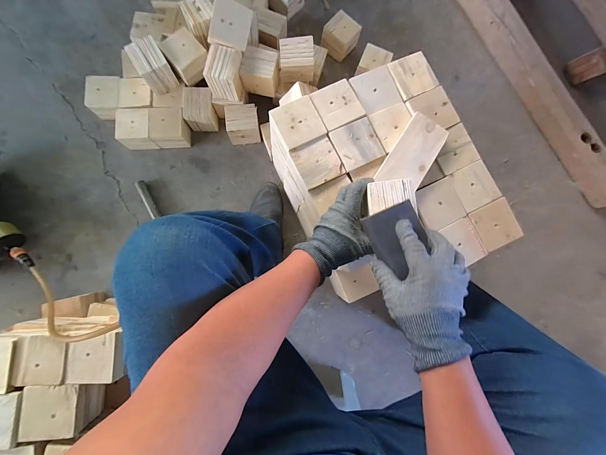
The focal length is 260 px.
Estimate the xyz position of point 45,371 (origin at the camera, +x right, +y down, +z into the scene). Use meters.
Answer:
(-0.473, 0.265, 0.471)

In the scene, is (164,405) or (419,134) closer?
(164,405)

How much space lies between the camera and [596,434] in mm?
297

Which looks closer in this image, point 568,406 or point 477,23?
point 568,406

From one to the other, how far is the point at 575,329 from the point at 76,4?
203.7 cm

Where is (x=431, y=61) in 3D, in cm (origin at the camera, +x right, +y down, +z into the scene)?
(46.2, -59.4, 91.9)

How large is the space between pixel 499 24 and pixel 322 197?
96.4 cm

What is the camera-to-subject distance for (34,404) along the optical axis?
46.4 cm

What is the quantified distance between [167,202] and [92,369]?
470mm

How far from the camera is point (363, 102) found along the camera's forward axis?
551mm

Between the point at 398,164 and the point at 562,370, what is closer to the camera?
the point at 562,370

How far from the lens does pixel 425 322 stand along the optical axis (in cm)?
30.7

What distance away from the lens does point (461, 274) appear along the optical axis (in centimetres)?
33.4

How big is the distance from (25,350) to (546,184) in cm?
148.4

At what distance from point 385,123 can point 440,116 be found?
5.01 inches

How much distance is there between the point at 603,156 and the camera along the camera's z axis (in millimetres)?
823

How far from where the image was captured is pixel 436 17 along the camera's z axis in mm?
947

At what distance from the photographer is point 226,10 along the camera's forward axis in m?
0.629

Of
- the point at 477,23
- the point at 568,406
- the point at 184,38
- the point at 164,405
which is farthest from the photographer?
the point at 477,23

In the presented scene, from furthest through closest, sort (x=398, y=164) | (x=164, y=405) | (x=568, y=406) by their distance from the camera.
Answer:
(x=398, y=164), (x=568, y=406), (x=164, y=405)

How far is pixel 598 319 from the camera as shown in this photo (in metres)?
0.863

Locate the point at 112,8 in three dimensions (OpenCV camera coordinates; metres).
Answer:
(-0.662, -0.764, 0.893)

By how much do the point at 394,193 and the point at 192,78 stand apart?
683mm
